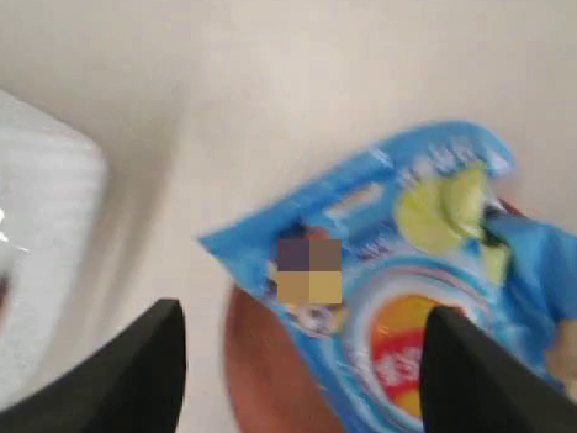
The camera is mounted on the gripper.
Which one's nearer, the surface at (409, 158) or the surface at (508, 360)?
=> The surface at (508, 360).
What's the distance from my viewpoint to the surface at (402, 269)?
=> About 186 mm.
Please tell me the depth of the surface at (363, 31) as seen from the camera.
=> About 240 mm.
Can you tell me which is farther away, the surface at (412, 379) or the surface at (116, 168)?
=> The surface at (116, 168).
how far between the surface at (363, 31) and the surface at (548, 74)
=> About 72 mm.
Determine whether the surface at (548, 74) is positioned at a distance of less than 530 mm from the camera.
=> Yep.
